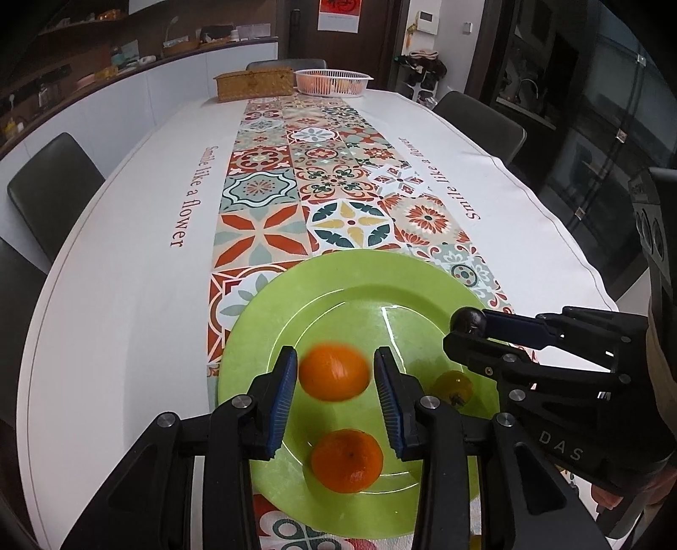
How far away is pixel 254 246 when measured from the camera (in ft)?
0.820

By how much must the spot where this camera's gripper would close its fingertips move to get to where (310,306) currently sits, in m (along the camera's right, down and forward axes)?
(-0.019, -0.021, 0.068)

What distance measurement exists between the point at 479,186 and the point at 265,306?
41.0 cm

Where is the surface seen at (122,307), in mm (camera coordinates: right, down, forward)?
(-210, 19, 193)

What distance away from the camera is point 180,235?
0.832 feet

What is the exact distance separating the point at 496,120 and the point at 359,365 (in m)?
0.741

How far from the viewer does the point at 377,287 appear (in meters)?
0.213

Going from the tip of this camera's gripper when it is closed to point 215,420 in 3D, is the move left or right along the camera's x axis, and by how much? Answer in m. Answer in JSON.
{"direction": "left", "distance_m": 0.036}

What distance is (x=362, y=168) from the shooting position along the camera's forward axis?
364 mm

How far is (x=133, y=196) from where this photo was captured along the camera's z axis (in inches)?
11.94

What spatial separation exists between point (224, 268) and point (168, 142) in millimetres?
461

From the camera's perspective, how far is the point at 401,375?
0.098m

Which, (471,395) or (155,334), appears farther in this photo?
(155,334)

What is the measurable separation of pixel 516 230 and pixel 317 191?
29.9cm

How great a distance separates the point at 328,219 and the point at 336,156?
0.558 ft

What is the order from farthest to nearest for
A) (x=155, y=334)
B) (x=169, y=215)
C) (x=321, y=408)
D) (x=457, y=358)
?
(x=169, y=215) > (x=155, y=334) > (x=321, y=408) > (x=457, y=358)

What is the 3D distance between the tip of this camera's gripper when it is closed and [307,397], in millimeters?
55

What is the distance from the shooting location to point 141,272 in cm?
22.0

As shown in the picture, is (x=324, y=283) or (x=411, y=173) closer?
(x=324, y=283)

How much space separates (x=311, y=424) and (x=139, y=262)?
245 millimetres

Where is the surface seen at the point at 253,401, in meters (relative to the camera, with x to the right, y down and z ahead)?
(-0.027, 0.037, 0.076)

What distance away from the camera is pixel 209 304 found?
0.206 meters

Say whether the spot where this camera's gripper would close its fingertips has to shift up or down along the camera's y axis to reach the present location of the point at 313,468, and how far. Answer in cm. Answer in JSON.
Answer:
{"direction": "down", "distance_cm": 6.4}

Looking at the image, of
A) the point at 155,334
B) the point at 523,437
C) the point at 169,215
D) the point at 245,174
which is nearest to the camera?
the point at 523,437

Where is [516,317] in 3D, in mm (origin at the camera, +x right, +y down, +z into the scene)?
(111, 19, 132)

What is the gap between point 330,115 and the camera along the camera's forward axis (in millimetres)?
530

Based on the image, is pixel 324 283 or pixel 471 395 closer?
pixel 471 395
